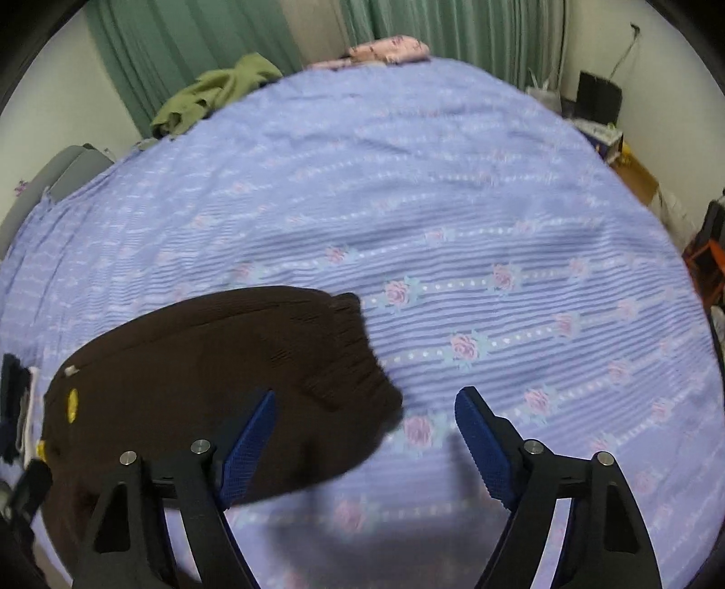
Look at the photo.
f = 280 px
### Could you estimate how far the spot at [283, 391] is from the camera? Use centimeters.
16.3 centimeters

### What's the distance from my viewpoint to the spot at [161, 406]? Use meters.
0.165 meters

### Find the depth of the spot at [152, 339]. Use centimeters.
19.4 centimeters

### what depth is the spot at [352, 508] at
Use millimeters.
137 millimeters

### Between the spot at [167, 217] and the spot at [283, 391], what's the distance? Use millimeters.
347 millimeters

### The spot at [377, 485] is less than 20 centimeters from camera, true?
yes

